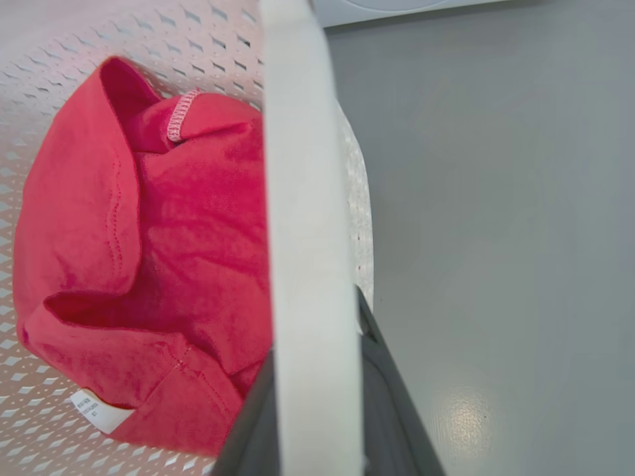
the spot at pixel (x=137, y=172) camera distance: 15 cm
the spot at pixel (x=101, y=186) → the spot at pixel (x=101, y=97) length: 4 cm
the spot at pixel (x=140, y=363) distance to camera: 15 cm
